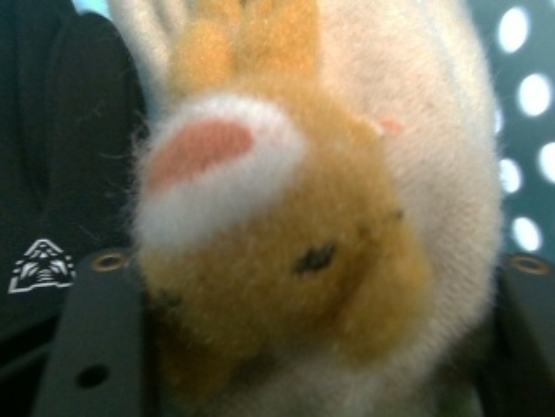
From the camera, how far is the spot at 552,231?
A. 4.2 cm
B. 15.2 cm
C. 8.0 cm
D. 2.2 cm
C
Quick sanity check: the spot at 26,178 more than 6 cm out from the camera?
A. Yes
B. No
A
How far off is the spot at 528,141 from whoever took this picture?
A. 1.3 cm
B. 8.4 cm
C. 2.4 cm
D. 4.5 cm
B
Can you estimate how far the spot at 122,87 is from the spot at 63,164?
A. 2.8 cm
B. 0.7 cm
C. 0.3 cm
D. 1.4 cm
A
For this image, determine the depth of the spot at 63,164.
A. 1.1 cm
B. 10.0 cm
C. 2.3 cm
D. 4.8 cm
B
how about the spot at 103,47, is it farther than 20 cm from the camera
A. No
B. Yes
A
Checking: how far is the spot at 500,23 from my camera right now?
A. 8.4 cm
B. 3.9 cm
A
